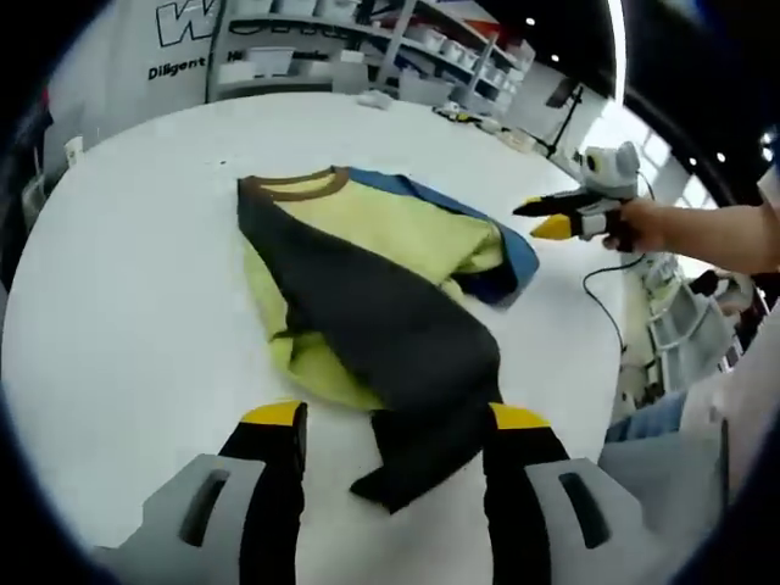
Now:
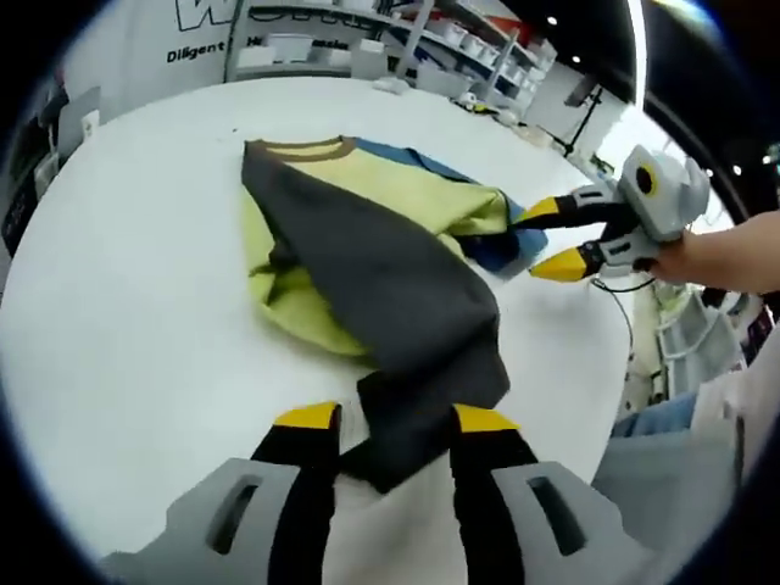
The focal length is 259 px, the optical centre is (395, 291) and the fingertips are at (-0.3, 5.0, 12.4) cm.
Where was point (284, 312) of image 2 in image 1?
[307, 376]
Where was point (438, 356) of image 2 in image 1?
[444, 398]
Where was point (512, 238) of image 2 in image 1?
[509, 270]
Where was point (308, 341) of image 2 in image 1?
[333, 401]
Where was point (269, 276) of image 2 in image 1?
[288, 340]
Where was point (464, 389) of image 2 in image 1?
[468, 426]
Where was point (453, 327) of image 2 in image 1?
[458, 370]
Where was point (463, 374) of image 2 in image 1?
[466, 414]
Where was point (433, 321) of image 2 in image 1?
[439, 364]
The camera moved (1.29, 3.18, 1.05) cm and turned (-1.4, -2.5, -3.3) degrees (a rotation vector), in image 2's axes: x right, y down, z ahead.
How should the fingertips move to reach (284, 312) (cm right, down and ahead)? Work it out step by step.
Match in image 1: (307, 376)
Lens distortion: too large to triangulate
Depth by eye ≈ 14.2 cm
Right of the camera ≈ -6.5 cm
Down from the camera ≈ 1.2 cm
Offset = (right, down, depth) - fingertips = (-6.5, 1.2, 14.2) - (-0.3, 5.0, 12.4) = (-6.2, -3.8, 1.8) cm
If I closed now, would that point be between the fingertips? no
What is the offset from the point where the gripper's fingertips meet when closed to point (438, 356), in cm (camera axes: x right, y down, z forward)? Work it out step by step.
Match in image 1: (444, 398)
Lens distortion: too large to triangulate
Depth by eye ≈ 13.7 cm
Right of the camera = (x - centre x) * depth / focal length = (438 - 395) * 13.7 / 259 = 2.3 cm
Down from the camera = (y - centre y) * depth / focal length = (356 - 291) * 13.7 / 259 = 3.4 cm
Offset = (right, down, depth) - fingertips = (2.3, 3.4, 13.7) - (-0.3, 5.0, 12.4) = (2.6, -1.6, 1.3) cm
If I closed now, would that point be between the fingertips? maybe
